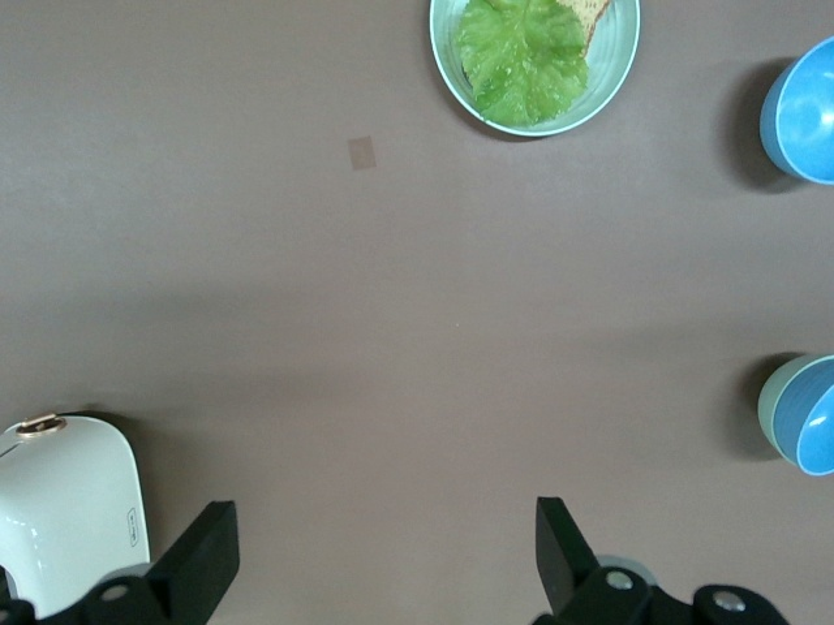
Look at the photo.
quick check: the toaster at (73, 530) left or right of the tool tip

The answer is left.

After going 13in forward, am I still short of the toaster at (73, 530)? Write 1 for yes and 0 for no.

0

